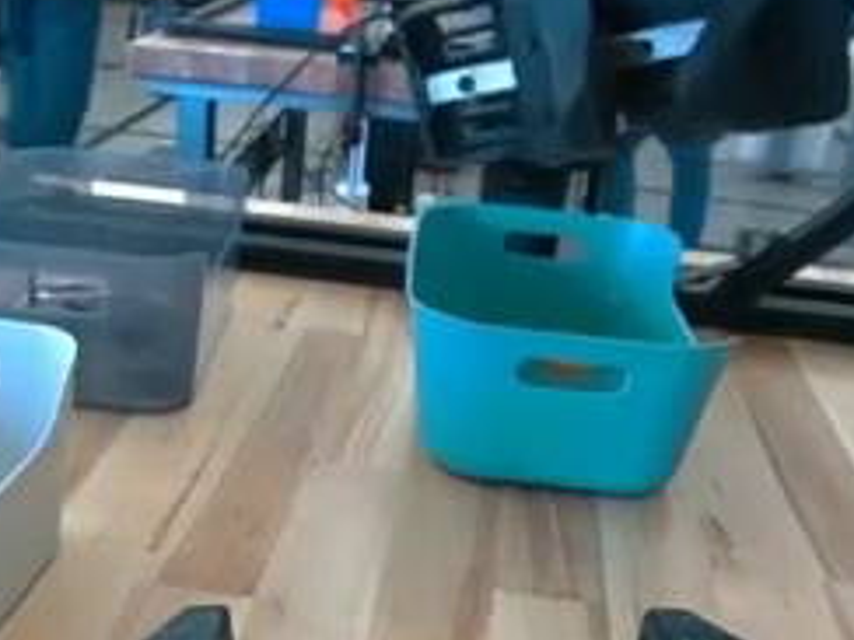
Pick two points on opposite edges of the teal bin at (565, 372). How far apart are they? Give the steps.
Physical size ≈ 13.0 cm
Edge pixels: (415, 333), (721, 369)
Size in pixels = √((721 - 415)² + (369 - 333)²) = 308 px
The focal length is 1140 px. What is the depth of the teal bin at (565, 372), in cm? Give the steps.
Distance from the camera = focal length × physical size / size in pixels = 1140 × 13.0 / 308 = 48.1 cm
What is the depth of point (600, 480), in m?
0.510
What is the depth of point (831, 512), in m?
0.521
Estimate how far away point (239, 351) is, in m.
0.642
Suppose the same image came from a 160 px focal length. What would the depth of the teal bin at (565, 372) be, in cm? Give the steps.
Distance from the camera = focal length × physical size / size in pixels = 160 × 13.0 / 308 = 6.8 cm
